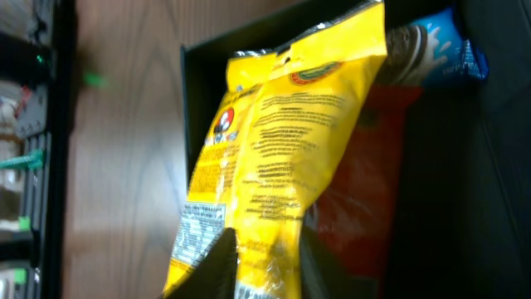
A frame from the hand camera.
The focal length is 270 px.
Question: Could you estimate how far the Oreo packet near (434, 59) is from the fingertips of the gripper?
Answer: About 143 mm

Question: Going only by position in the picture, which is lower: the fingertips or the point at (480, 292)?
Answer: The point at (480, 292)

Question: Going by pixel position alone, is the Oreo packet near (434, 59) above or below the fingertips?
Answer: Above

